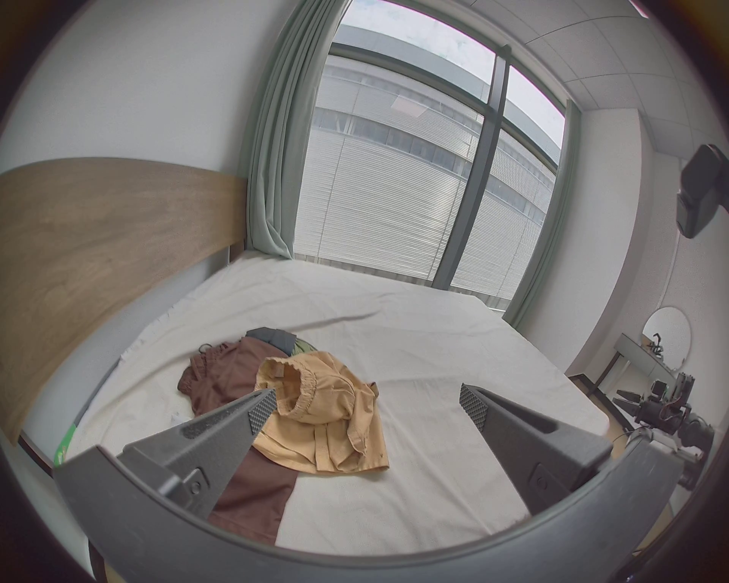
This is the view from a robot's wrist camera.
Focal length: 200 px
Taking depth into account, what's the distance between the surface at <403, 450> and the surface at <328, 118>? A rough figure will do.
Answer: 67 inches
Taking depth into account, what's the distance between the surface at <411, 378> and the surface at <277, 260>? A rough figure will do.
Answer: 41 inches
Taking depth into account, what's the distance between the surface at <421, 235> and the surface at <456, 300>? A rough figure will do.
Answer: 23 inches
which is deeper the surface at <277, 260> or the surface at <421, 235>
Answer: the surface at <421, 235>
